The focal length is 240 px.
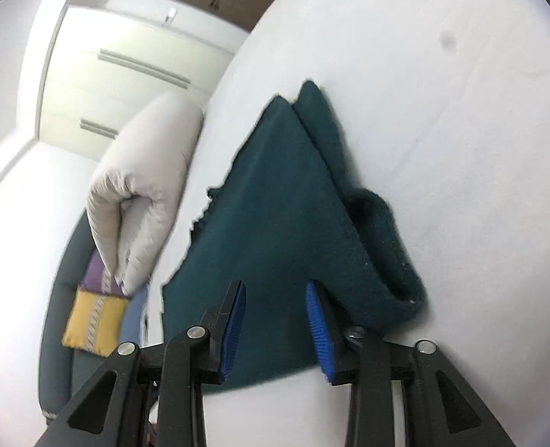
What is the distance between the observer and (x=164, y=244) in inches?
30.77

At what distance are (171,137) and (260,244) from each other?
29.67 inches

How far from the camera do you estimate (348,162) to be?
0.502ft

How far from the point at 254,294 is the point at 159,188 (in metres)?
0.58

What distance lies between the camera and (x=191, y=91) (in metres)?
1.89

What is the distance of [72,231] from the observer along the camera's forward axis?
138.9 cm

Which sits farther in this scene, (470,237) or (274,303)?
(274,303)

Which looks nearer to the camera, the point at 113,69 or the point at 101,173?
the point at 101,173

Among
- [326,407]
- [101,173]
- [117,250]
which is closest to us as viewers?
[326,407]

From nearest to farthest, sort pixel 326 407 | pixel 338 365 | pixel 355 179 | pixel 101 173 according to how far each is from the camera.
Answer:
pixel 338 365
pixel 326 407
pixel 355 179
pixel 101 173

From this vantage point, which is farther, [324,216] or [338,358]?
[324,216]

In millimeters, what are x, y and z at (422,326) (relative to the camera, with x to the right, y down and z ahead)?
(65, 45, 82)

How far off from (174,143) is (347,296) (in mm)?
832

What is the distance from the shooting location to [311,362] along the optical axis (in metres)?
0.12

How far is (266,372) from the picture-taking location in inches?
5.79

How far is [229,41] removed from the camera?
1765mm

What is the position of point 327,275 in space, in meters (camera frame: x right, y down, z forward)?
(0.029, 0.028, 0.125)

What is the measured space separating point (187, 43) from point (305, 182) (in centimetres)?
222.7

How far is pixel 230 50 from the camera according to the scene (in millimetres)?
1738

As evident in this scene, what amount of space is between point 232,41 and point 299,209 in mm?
2451

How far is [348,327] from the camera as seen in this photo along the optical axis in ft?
0.26

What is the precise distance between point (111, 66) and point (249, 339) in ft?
8.08

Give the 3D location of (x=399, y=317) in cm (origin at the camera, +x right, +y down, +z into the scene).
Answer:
(5.5, 4.1, 8.8)
